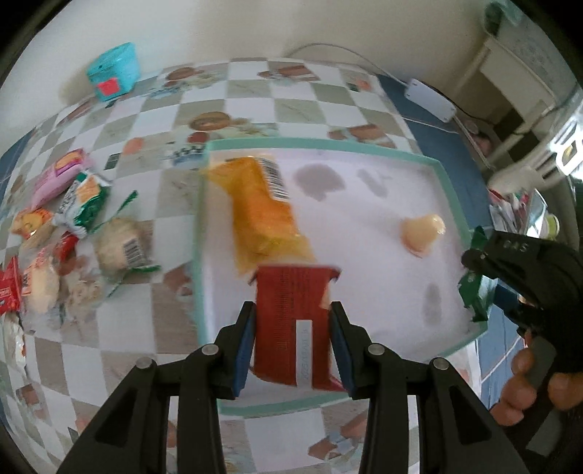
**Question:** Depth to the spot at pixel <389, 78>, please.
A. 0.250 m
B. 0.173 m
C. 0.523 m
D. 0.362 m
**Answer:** D

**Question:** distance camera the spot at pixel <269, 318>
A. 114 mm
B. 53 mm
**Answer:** A

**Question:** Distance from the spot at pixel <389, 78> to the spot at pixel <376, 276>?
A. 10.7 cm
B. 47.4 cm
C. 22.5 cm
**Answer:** B

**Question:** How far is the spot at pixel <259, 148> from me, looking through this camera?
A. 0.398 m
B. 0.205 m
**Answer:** B

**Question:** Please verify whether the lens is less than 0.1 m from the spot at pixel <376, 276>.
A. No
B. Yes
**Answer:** A

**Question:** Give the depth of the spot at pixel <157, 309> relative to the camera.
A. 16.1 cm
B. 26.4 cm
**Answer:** A

